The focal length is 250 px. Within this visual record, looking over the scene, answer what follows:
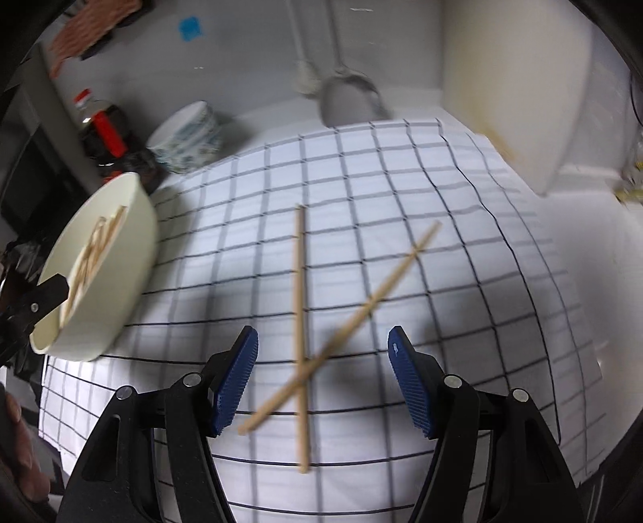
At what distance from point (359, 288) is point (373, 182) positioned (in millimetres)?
130

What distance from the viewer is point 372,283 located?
19.5cm

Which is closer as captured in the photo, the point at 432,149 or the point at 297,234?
the point at 297,234

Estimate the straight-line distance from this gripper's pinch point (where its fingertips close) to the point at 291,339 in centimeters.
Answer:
5.9

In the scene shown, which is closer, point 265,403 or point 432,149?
point 265,403

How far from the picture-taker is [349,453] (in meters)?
0.131

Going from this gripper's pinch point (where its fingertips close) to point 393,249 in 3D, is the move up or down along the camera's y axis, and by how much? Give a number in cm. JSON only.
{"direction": "up", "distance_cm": 5.8}

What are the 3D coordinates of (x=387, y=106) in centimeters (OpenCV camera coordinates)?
(11.7, -30.6, 36.4)

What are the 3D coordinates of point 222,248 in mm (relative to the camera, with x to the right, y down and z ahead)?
(-106, -27, 244)

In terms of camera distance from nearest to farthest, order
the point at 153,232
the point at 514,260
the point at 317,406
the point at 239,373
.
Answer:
1. the point at 239,373
2. the point at 317,406
3. the point at 514,260
4. the point at 153,232

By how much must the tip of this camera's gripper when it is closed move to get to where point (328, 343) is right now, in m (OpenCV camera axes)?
(0.003, 0.014, 0.046)

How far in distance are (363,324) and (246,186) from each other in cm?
22.3

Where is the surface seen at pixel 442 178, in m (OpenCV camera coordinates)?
(0.136, -0.110, 0.243)

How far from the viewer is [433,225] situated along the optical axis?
0.211m

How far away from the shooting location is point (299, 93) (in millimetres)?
340

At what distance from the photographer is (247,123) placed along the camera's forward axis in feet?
1.209

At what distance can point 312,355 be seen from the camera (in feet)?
0.566

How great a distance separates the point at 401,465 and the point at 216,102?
0.530 metres

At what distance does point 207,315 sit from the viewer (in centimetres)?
20.5

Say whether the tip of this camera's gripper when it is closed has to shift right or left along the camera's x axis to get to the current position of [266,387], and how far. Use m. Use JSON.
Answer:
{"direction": "left", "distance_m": 0.043}

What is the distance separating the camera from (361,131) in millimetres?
280

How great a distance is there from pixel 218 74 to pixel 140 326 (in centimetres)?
39.6

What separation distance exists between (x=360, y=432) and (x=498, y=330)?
0.127m

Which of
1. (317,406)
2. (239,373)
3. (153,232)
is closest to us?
(239,373)

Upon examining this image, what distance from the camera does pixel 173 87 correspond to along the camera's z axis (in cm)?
27.7

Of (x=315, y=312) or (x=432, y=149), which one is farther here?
(x=432, y=149)

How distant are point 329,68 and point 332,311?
15.02 inches
